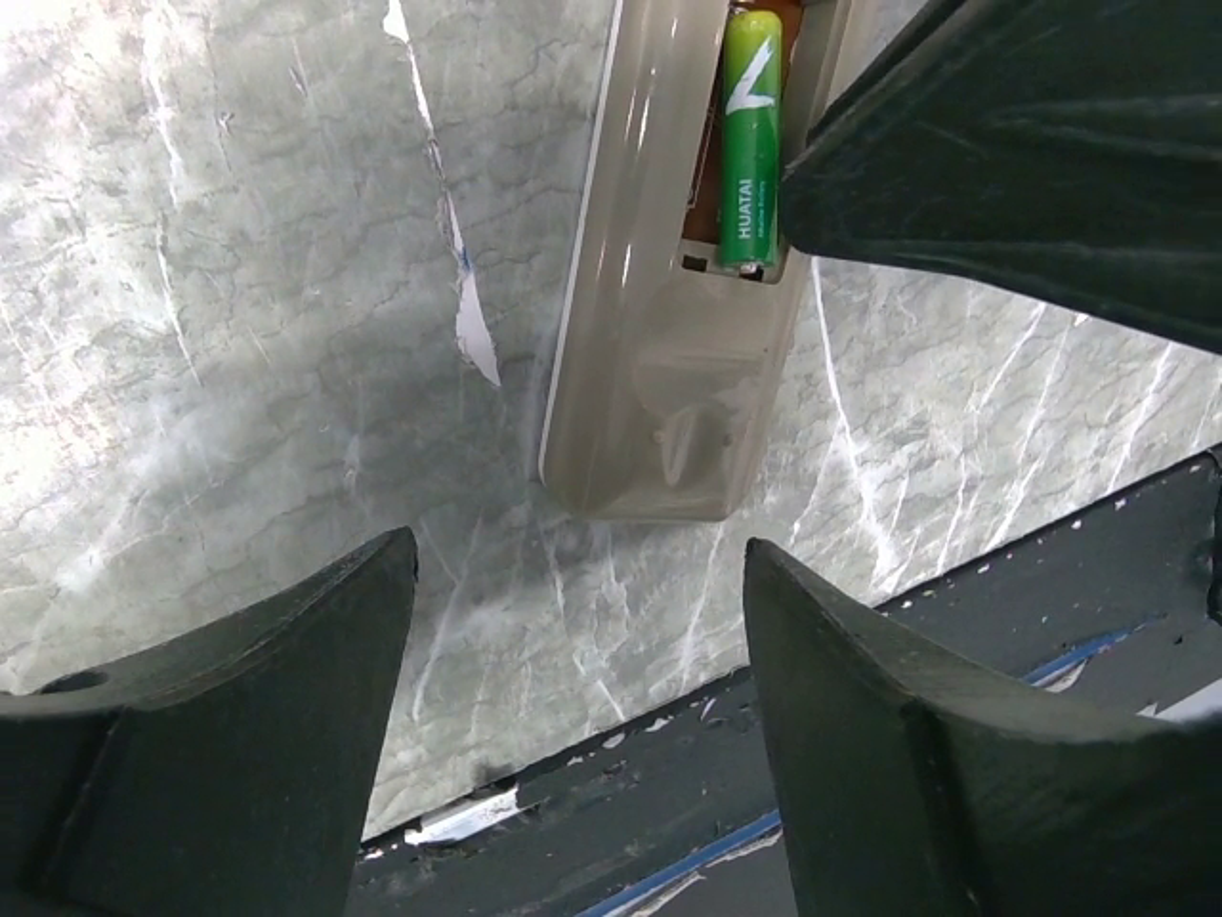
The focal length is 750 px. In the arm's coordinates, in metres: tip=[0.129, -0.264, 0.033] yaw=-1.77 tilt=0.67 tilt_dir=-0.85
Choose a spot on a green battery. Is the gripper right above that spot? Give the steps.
Green battery: at (753, 33)
Where the gripper would land: (538, 506)
Offset right in the image ≈ 0.033 m
Offset up in the image ≈ 0.093 m
Image right, in the arm's axes = (cos(yaw), sin(yaw)) = (cos(-1.77), sin(-1.77)) = (-0.198, -0.980)
Image up, in the arm's axes = (-sin(yaw), cos(yaw)) = (0.980, -0.198)
Move = offset right × image right + offset up × image up = 0.033 × (-0.198, -0.980) + 0.093 × (0.980, -0.198) = (0.085, -0.051) m
Target = tip + move = (0.129, -0.264) + (0.085, -0.051) = (0.214, -0.315) m
Distance to move = √(0.085² + (-0.051)²) = 0.099 m
Lined up (within 0.02 m)? 0.099 ≥ 0.02, so no
